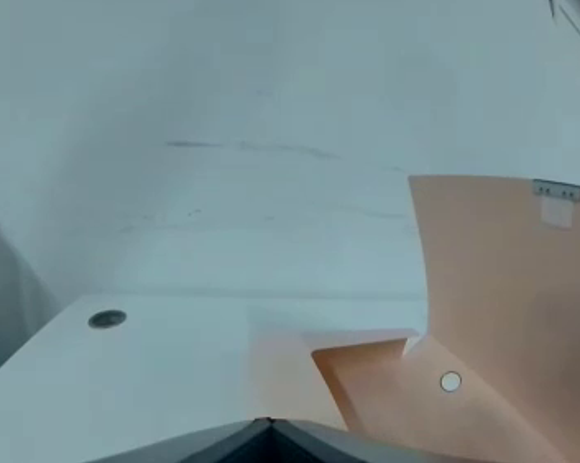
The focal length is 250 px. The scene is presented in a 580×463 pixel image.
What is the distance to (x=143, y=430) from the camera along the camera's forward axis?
0.560ft

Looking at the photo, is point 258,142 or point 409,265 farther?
point 409,265

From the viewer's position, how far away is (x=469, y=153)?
61.4 centimetres

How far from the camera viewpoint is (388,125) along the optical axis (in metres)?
0.555

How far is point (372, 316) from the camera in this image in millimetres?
529

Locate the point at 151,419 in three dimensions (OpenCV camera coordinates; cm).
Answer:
(-14.7, 19.1, 18.7)

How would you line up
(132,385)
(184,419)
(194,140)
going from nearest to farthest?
1. (184,419)
2. (132,385)
3. (194,140)

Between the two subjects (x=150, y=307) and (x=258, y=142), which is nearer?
(x=150, y=307)

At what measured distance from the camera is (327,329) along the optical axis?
1.454ft

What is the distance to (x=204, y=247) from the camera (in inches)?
19.73

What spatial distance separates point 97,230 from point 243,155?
0.341 metres

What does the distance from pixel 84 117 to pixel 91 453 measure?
579mm

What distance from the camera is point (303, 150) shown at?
0.522 meters

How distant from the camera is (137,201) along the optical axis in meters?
0.461

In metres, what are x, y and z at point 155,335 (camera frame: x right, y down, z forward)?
(-0.216, 0.158, 0.336)

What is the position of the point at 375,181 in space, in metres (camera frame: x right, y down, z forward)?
(0.191, -0.117, 0.565)

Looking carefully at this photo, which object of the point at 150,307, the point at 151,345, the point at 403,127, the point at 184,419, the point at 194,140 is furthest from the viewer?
the point at 403,127

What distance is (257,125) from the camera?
0.497 m

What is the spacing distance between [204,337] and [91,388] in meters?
0.185

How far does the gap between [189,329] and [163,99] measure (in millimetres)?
442

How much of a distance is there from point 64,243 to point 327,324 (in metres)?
0.594

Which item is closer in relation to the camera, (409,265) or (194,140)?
(194,140)

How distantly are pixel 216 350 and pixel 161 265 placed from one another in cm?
24.9
